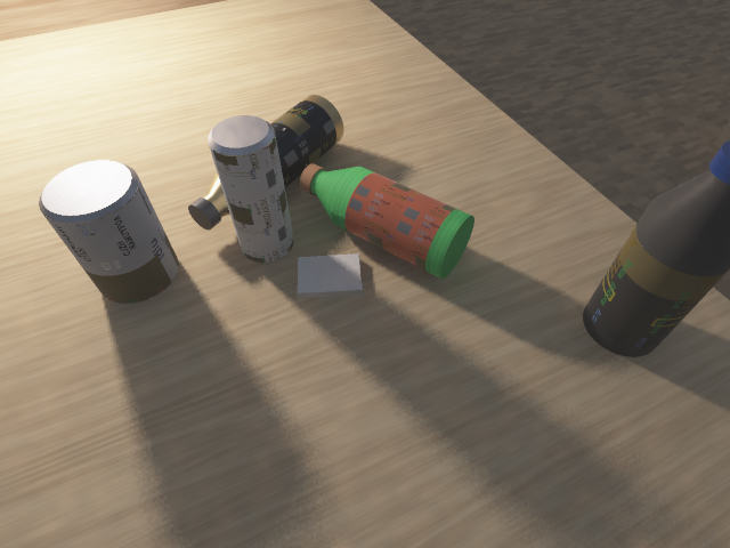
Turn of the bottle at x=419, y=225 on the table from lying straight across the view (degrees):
35
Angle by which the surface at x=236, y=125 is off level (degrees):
0
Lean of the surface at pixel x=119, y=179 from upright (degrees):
90
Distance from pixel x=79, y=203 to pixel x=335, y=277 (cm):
21.4
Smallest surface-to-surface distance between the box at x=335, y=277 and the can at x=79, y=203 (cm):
11.5
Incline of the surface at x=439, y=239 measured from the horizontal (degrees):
42
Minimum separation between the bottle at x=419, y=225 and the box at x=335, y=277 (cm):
1.5
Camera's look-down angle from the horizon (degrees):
51
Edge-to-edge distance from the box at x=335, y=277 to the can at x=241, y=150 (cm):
1.4
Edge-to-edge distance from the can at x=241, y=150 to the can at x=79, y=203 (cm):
6.1
